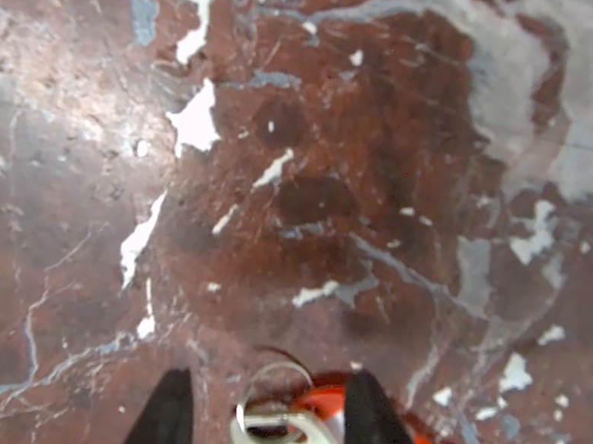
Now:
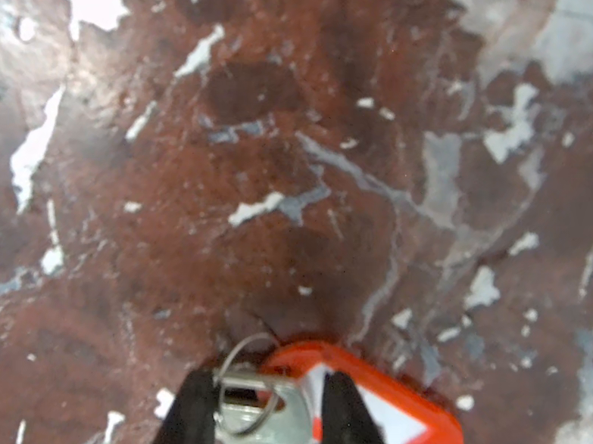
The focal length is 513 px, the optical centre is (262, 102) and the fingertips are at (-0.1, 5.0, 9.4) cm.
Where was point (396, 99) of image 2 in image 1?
[433, 209]
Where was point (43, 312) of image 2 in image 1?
[135, 371]
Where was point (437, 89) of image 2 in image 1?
[468, 202]
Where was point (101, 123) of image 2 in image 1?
[193, 220]
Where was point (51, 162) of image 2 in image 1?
[152, 248]
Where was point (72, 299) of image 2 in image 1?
[159, 361]
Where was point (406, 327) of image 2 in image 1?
[446, 404]
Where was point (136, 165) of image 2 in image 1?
[219, 254]
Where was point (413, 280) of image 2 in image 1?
[452, 363]
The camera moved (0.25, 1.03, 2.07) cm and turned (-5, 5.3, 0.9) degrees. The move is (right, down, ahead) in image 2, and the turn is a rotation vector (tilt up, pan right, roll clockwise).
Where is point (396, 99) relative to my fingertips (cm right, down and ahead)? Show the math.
Same point in image 1: (433, 209)
Lens distortion: small, but non-square pixels can throw off triangulation
Depth by eye ≈ 7.9 cm
Right of the camera = (x − centre x) × depth ÷ focal length = (396 − 262) × 7.9 ÷ 513 = 2.1 cm
Down from the camera = (y − centre y) × depth ÷ focal length = (99 − 102) × 7.9 ÷ 513 = 0.0 cm
Offset = (right, down, depth) − fingertips = (2.1, 0.0, 7.9) − (-0.1, 5.0, 9.4) = (2.2, -5.0, -1.5) cm
Would closing now pinch that exact spot? no
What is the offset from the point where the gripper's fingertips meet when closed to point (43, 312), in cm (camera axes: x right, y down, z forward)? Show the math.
Same point in image 1: (135, 371)
Lens distortion: small
Without the rotation = (135, 371) rotated by (5, -5.3, -0.9) degrees = (94, 325)
Shift in x = 94 − 43 = 51 px
Pixels from centre = 94 − 262 = -168 px
Depth = (focal length × move right − pixels from centre × move ahead) ÷ shift = (513 × 0.25 − (-168) × 2.07) ÷ 51 = (128.25 − (-347.76)) ÷ 51 = 476.01 ÷ 51 = 9.3 cm
Right of the camera ≈ -4.0 cm
Down from the camera ≈ 3.6 cm
Offset = (right, down, depth) − fingertips = (-4.0, 3.6, 9.3) − (-0.1, 5.0, 9.4) = (-3.9, -1.4, -0.1) cm
Would closing now pinch that exact spot? maybe
